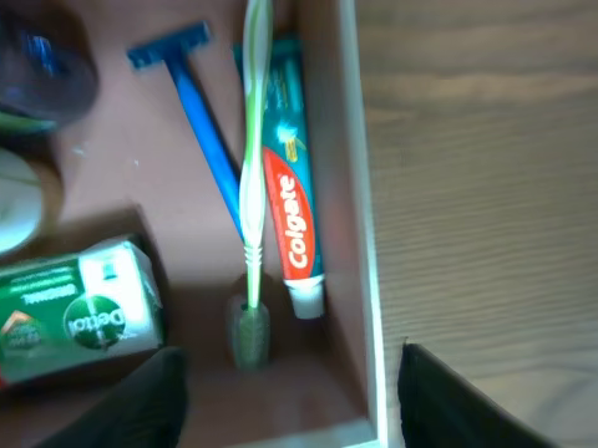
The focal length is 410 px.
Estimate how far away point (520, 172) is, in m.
0.24
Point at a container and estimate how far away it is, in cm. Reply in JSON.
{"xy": [307, 403], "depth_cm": 17.6}
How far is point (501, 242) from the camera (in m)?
0.24
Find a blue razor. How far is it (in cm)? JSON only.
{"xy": [168, 50], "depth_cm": 19.8}
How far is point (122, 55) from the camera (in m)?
0.20
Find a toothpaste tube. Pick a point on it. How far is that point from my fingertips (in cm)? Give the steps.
Where the fingertips would meet: pixel (280, 368), depth: about 9.5 cm
Toothpaste tube: pixel (284, 138), depth: about 19.8 cm
Ahead = object depth - fingertip depth = 19.8 - 9.5 = 10.3 cm
Right of the fingertips: about 0.1 cm
Down from the fingertips: about -7.6 cm
Straight-line distance = sqrt(ahead^2 + right^2 + down^2) = sqrt(10.3^2 + 0.1^2 + (-7.6)^2) = 12.8 cm
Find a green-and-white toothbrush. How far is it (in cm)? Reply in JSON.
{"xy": [251, 319], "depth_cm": 21.2}
